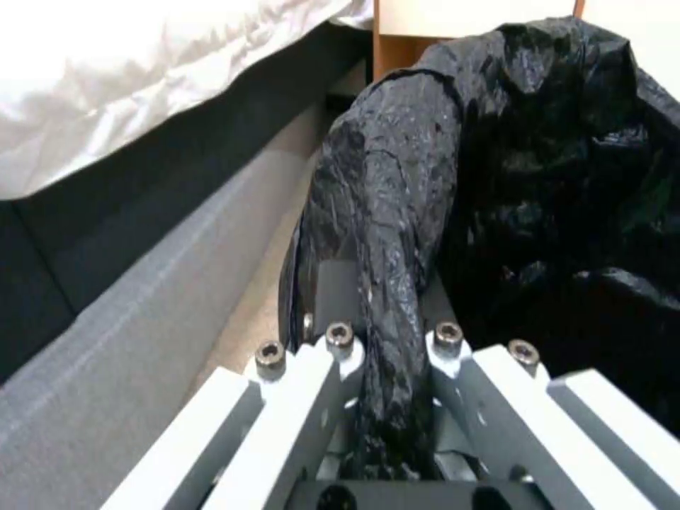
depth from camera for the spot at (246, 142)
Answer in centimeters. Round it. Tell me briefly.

It's about 58 cm away.

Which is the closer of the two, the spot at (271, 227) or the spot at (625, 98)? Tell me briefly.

Looks like the spot at (625, 98).

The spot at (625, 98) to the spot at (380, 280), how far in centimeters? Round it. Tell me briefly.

Best guess: 15 cm.

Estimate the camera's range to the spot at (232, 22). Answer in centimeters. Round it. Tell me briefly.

The depth is 44 cm.

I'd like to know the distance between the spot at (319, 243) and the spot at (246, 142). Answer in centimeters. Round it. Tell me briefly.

Straight line: 48 cm.

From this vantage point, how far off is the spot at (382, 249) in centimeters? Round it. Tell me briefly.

The spot at (382, 249) sits about 10 cm away.

